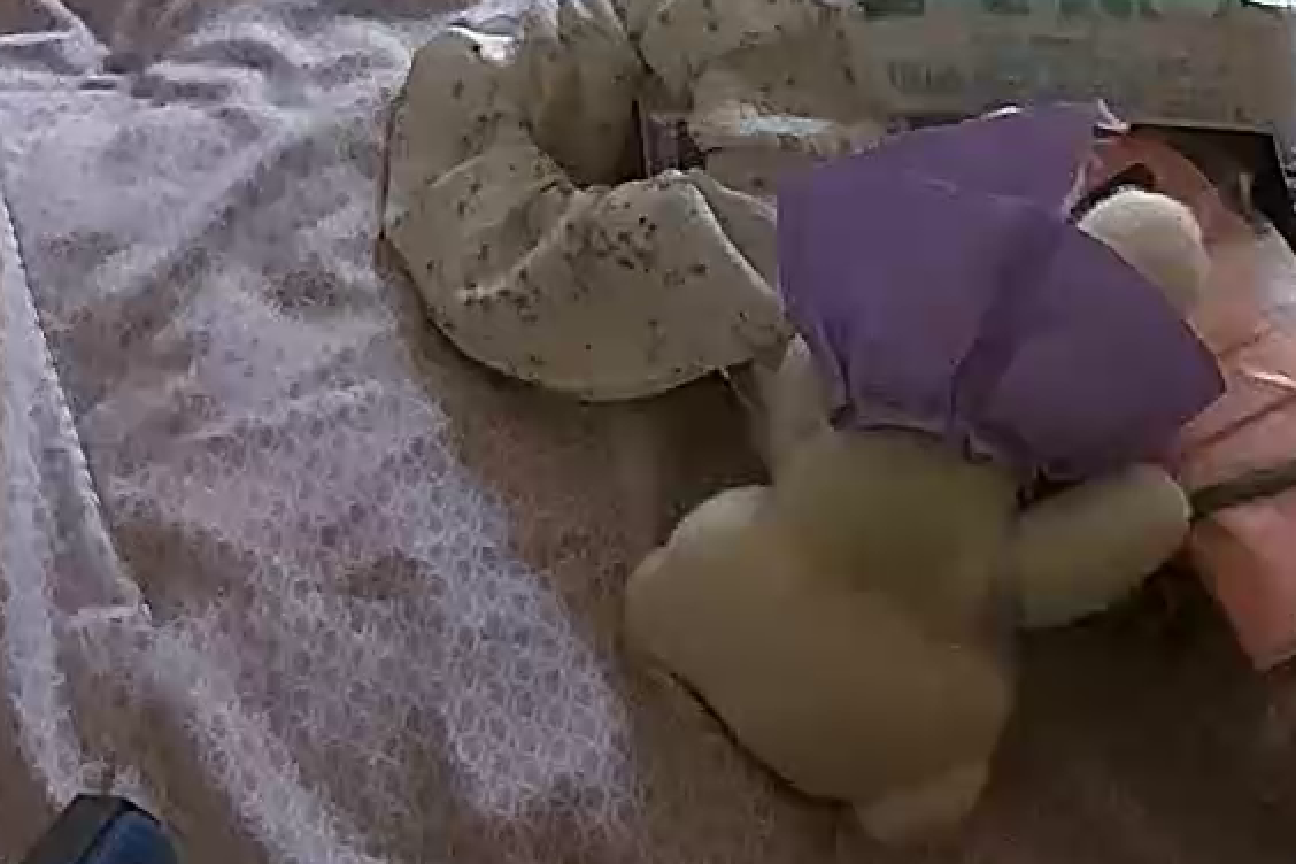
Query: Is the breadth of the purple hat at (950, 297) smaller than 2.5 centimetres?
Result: no
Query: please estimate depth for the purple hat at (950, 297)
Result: 0.18 metres
